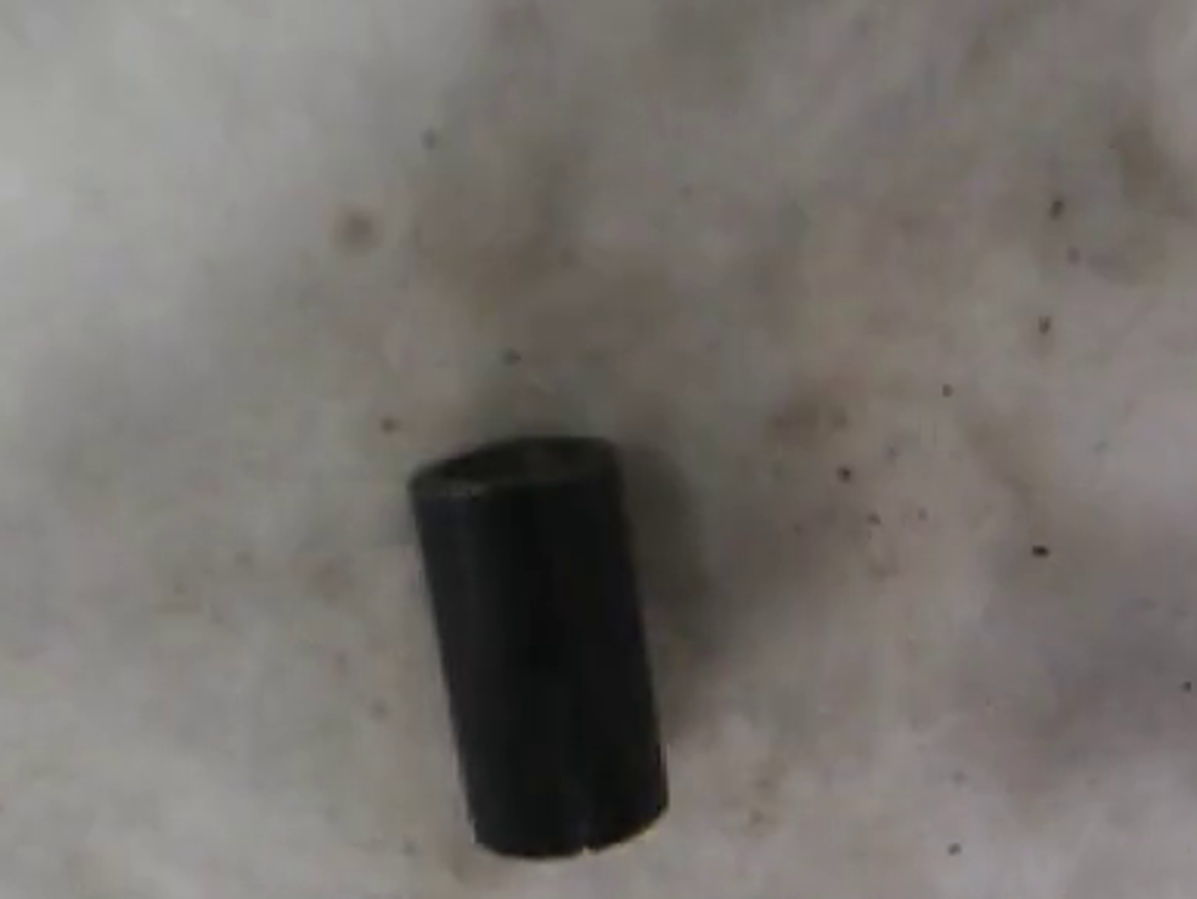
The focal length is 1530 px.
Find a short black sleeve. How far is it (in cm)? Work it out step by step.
Pixel: (541, 646)
Edge pixels: (441, 664), (643, 630)
Size in pixels = √((643 − 441)² + (664 − 630)²) = 205 px
Real size ≈ 1.7 cm
Depth = focal length × real size ÷ size in pixels = 1530 × 1.7 ÷ 205 = 12.7 cm
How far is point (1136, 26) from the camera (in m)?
0.132
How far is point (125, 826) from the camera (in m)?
0.143
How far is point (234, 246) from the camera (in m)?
0.131
